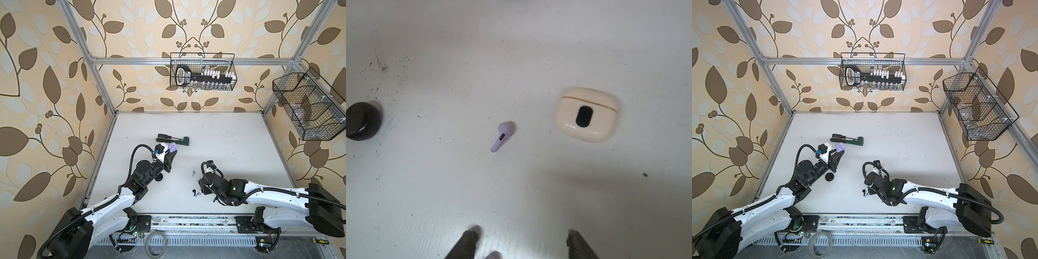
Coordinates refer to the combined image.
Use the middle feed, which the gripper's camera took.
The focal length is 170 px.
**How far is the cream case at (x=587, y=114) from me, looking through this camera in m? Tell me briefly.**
Estimated at 0.16 m.

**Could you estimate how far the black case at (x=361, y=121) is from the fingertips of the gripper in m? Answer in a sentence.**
Distance is 0.25 m.

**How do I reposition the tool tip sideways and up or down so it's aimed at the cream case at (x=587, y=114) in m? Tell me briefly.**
Roughly 0.06 m right and 0.04 m up.

